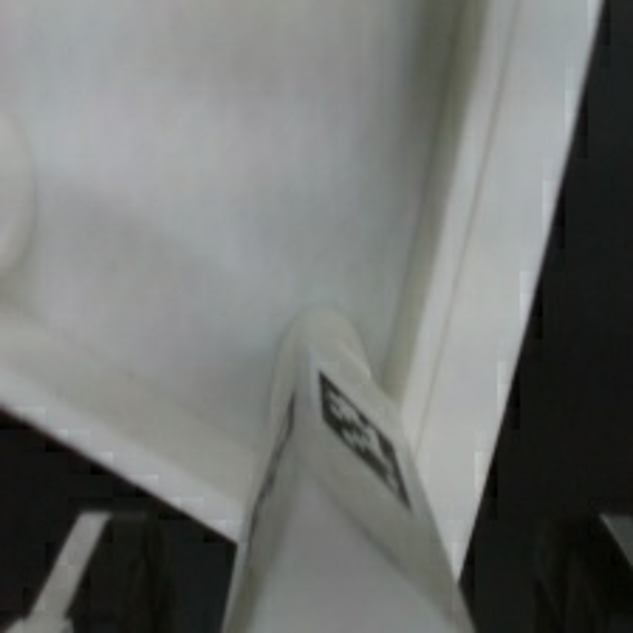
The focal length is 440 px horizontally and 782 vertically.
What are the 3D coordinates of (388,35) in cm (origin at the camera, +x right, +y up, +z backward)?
(2.1, 4.9, -14.0)

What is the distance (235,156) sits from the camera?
0.472 feet

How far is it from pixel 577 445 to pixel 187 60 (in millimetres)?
151

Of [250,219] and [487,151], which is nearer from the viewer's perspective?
[487,151]

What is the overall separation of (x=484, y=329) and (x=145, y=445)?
0.098m

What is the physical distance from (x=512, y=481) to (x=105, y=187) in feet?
0.488

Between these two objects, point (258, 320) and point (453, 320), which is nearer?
point (453, 320)

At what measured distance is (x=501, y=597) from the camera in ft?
0.537

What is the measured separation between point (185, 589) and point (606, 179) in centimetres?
16.4

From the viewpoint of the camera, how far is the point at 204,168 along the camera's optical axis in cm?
14.4

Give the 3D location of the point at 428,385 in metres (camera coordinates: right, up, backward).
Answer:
(0.030, -0.012, -0.126)

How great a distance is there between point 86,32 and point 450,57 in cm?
11.4

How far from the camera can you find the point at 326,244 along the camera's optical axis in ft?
0.483

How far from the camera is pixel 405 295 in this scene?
14.5 cm

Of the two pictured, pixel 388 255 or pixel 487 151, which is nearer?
pixel 487 151

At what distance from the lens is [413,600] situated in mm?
64

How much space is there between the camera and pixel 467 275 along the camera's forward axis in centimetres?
12.3

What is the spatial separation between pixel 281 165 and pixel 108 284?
0.061 metres

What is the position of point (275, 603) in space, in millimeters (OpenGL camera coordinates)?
(-6, -23, -64)

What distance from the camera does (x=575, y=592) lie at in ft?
0.241

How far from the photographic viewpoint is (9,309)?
14.8cm
